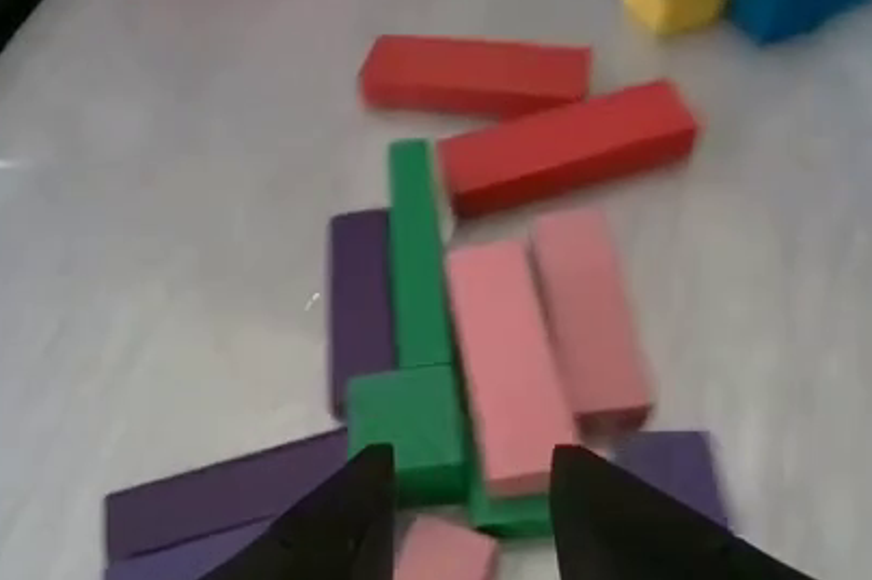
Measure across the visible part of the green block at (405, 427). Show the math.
Actual size: about 3.7 cm
Edge pixels: (398, 371), (415, 506)
Size in the image = sqrt((415 - 398)^2 + (506 - 371)^2) = 136 px
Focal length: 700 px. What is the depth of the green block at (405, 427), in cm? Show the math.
Depth = focal length * actual size / size in the image = 700 * 3.7 / 136 = 19.0 cm
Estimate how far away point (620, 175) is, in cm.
25.5
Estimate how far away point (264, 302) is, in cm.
25.2
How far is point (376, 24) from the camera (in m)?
0.323
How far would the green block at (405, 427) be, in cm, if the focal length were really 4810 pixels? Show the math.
Depth = focal length * actual size / size in the image = 4810 * 3.7 / 136 = 130.9 cm
